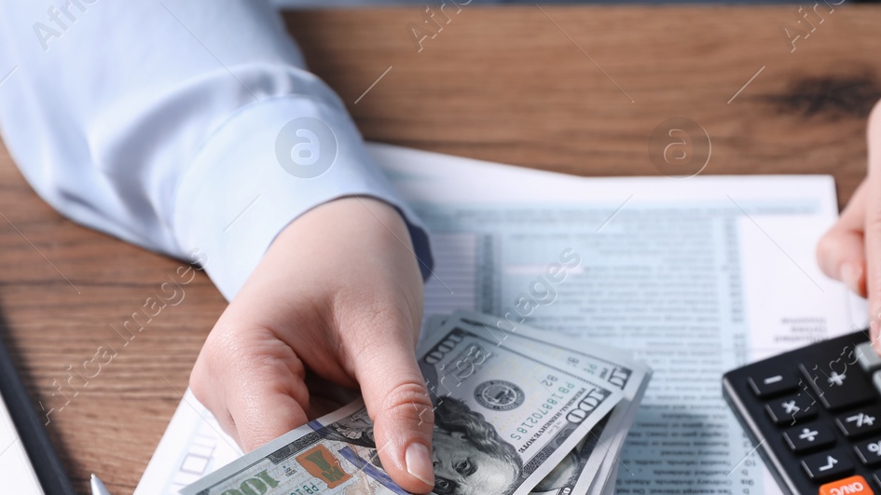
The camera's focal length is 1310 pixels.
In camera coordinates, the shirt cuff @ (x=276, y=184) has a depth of 20.2 inches.
